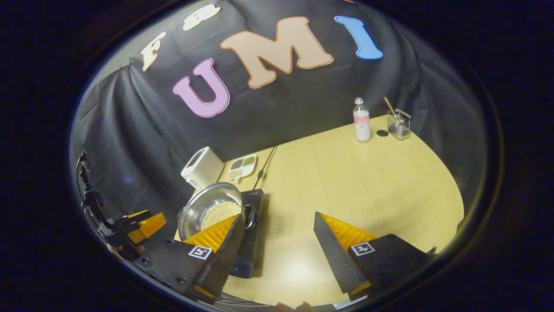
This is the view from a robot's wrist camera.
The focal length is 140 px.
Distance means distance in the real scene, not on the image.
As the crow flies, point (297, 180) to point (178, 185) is 0.787 m.
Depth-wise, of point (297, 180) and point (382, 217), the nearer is point (382, 217).
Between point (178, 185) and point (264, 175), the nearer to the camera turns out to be point (264, 175).
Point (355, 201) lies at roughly 0.321 m from the camera.
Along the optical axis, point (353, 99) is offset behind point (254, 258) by 0.249 m.
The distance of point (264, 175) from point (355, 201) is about 0.375 m.
